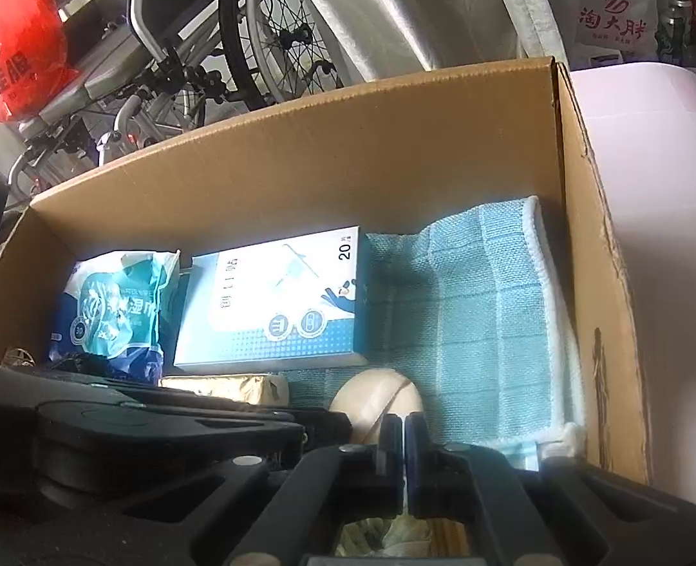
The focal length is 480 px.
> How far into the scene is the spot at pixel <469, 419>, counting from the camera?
21.6 cm
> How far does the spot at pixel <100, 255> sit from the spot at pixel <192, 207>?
10.3 cm
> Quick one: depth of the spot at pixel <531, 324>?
21.6 cm
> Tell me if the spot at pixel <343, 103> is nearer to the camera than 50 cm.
yes
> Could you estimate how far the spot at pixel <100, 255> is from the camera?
33.9 cm
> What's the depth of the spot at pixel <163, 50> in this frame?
71.5 cm
